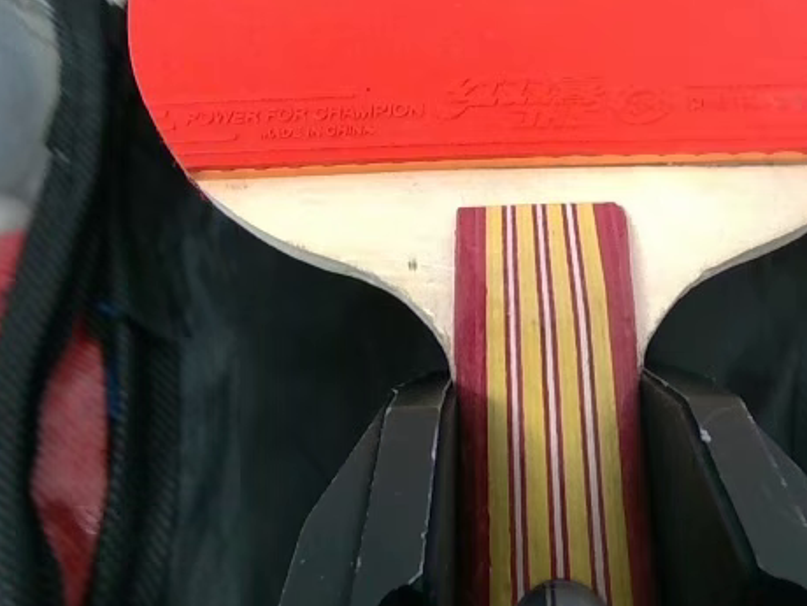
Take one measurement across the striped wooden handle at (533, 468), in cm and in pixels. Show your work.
True span ≈ 2.2 cm
Opposite edges: (463, 470), (643, 465)
Apparent span = √((643 - 463)² + (470 - 465)²) = 180 px
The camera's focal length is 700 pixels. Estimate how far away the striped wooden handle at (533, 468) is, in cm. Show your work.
Depth = focal length × true span / apparent span = 700 × 2.2 / 180 = 8.6 cm
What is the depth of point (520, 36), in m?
0.114
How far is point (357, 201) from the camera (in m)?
0.109
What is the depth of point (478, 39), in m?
0.114
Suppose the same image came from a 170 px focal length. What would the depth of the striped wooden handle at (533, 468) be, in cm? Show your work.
Depth = focal length × true span / apparent span = 170 × 2.2 / 180 = 2.1 cm
